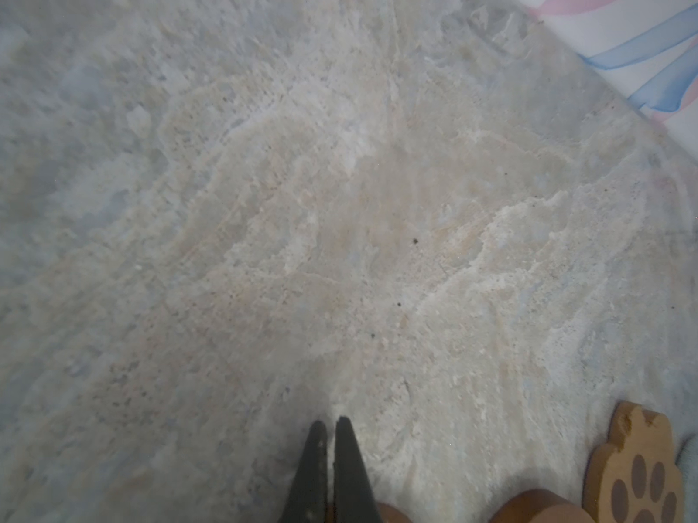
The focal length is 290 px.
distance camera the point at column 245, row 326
8.8cm
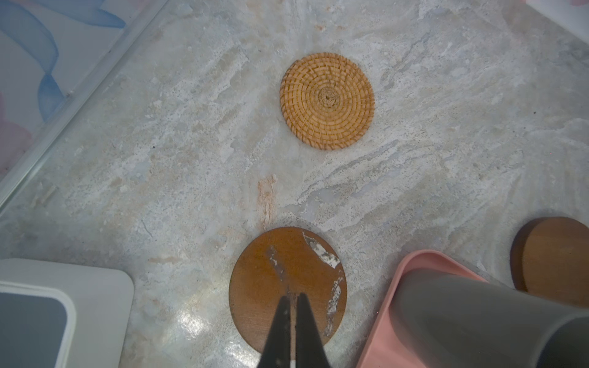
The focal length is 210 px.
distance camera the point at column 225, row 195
21.0cm
